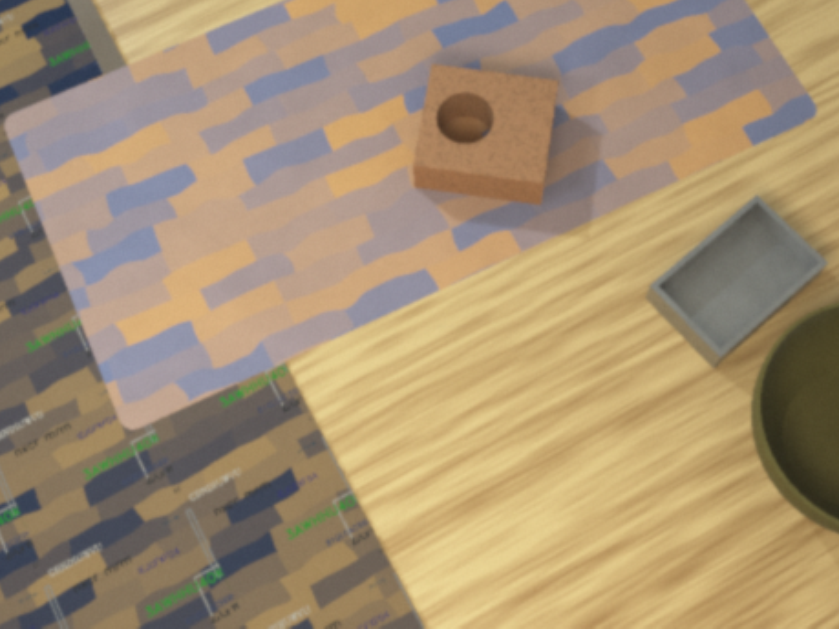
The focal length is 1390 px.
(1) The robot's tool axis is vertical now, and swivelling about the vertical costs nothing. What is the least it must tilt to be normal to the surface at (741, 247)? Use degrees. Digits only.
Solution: 0
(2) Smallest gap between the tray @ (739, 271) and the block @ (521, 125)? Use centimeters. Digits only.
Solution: 10
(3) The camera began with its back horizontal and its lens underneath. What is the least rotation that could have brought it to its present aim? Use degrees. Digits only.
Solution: 19
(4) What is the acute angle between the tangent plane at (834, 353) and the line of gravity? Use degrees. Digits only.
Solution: 39
